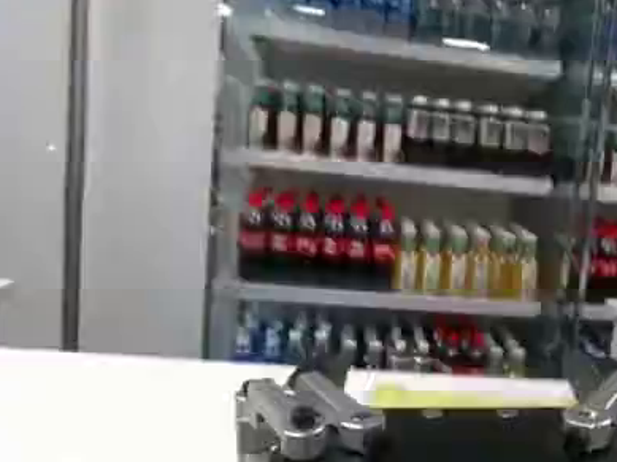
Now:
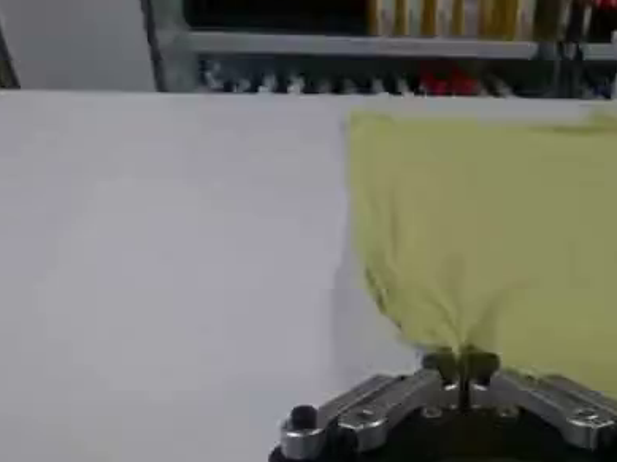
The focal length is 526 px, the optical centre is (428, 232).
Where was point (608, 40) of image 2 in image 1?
[602, 304]
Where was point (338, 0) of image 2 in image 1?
[368, 263]
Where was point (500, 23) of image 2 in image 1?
[507, 286]
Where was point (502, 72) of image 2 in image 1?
[509, 325]
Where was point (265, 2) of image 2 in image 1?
[307, 261]
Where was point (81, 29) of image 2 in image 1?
[146, 266]
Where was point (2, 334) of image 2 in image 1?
out of view
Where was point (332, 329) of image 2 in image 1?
out of view
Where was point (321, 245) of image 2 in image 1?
out of view
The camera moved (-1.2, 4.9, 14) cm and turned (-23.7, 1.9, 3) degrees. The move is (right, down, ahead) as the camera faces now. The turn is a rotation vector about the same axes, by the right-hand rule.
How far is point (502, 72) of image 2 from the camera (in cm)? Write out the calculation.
In image 1: (509, 325)
Lens distortion: small
Corrected for the turn = (509, 325) rotated by (23.7, -1.9, -3) degrees = (491, 100)
Parallax in y = 100 - 72 = 28 px
Pixels from centre = 100 - 232 = -132 px
Depth = (focal length * move down - pixels from centre * move ahead) / parallax = (526 * 4.9 - (-132) * 14) / 28 = (2577.4 - (-1848)) / 28 = 4425.4 / 28 = 158.0 cm
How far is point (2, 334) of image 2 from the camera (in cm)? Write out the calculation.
In image 1: out of view, so can't triangulate
Estimated depth ≈ 26.3 cm
